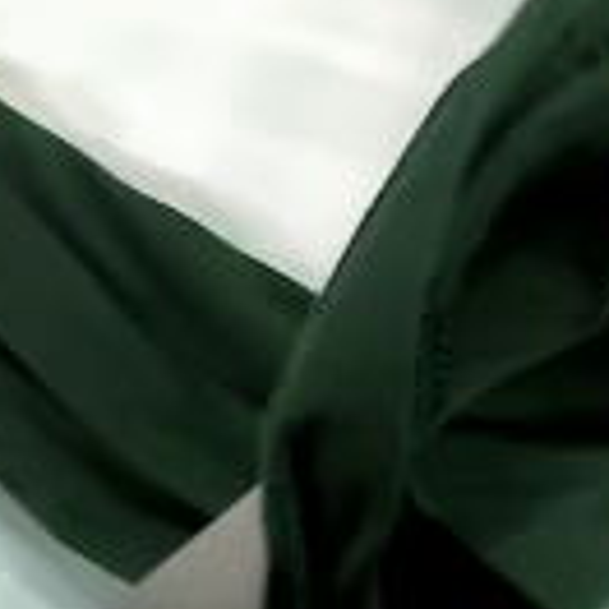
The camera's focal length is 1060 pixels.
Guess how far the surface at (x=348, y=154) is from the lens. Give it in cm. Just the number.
47.4
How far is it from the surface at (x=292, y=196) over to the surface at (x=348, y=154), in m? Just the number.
0.031
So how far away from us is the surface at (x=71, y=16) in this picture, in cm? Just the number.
52.5
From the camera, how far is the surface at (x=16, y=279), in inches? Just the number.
18.4
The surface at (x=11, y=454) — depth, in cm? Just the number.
46.1
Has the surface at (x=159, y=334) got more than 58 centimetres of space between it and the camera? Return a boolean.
False
